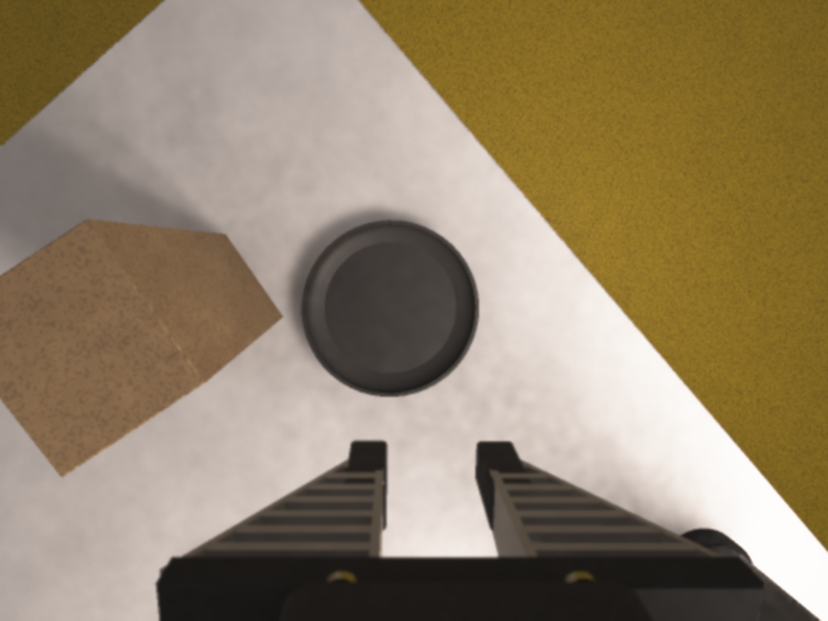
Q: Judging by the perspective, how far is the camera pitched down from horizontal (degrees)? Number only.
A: 80
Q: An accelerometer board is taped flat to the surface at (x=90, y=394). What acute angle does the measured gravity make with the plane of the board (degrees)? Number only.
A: 90
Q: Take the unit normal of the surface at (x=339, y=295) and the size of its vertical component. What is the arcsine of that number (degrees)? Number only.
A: 90
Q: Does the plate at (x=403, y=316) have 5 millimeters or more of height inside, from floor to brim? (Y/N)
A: Y
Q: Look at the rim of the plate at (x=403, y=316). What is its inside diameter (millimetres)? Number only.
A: 154
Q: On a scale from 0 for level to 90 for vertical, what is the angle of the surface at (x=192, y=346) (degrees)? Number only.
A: 90
